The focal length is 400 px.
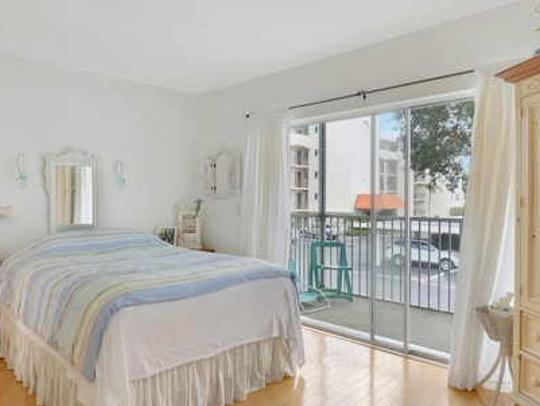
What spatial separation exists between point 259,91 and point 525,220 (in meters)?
2.84

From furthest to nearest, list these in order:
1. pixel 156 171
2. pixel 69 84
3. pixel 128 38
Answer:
1. pixel 156 171
2. pixel 69 84
3. pixel 128 38

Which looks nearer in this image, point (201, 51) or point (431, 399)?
point (431, 399)

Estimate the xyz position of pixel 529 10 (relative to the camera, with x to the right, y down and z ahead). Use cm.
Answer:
(166, -125, 287)

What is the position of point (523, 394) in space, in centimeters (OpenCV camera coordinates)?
(137, 106, 238)

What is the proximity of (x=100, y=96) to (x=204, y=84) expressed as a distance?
1198 millimetres

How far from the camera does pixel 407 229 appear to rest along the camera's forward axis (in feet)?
11.6

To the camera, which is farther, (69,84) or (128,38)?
(69,84)

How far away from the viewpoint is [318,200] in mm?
4204

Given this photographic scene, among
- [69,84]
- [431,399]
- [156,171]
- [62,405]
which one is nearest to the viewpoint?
[62,405]

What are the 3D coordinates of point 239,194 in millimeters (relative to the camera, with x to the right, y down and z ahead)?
(-376, -90, 4569)

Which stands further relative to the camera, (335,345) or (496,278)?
(335,345)

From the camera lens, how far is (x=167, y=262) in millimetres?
2960

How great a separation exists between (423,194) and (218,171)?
2.25 metres

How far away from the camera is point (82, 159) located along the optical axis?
3.82 m

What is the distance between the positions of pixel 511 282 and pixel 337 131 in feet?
6.37

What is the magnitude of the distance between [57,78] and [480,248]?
3871mm

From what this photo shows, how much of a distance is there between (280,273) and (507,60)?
2.06m

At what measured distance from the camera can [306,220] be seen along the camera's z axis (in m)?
4.33

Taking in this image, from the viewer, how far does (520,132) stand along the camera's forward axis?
95.7 inches

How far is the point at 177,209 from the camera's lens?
4744 millimetres

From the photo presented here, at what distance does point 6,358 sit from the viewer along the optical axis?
9.48 ft

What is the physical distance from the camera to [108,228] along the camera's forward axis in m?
3.92
